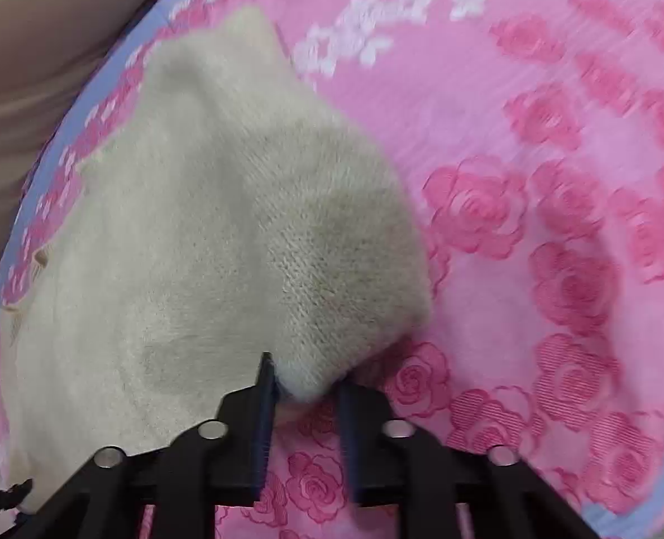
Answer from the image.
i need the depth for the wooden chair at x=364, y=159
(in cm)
No wooden chair in view, so I can't say.
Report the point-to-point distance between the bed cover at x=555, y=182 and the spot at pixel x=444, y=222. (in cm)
They're about 4.7 centimeters apart.
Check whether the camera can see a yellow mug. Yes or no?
No.
